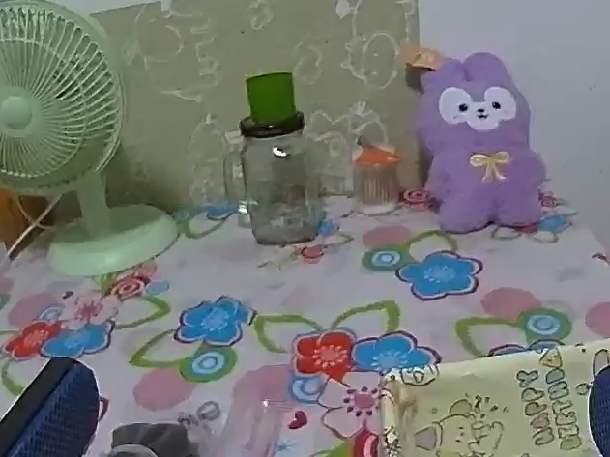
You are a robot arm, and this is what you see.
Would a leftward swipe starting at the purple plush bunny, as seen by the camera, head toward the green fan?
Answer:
Yes.
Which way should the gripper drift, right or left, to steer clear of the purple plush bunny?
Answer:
Left.
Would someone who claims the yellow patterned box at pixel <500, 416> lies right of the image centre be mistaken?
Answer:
No.
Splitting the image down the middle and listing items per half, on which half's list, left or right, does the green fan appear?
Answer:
Left.
